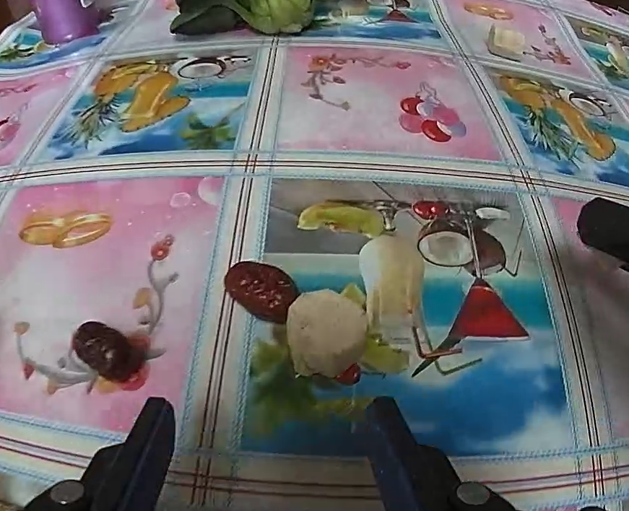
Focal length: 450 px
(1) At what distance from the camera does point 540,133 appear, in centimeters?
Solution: 25.0
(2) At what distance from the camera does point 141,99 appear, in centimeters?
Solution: 26.2
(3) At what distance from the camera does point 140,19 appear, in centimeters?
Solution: 36.0
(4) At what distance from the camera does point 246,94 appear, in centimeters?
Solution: 26.1
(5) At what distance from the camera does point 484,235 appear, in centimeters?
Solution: 19.4
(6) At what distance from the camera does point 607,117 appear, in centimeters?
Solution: 27.8
